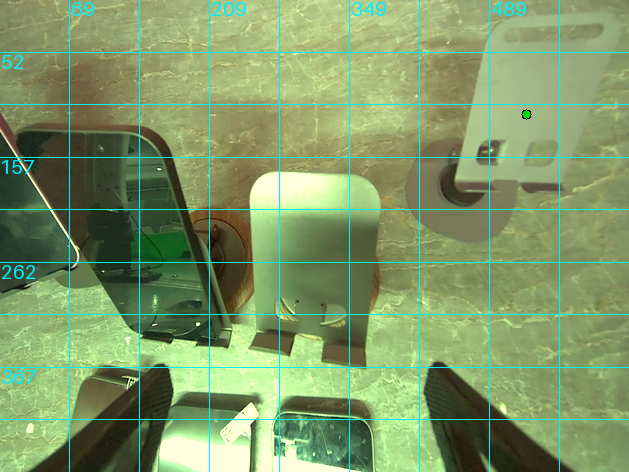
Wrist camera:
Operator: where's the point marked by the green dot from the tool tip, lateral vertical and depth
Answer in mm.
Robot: 130 millimeters to the right, 74 millimeters up, 94 millimeters forward.
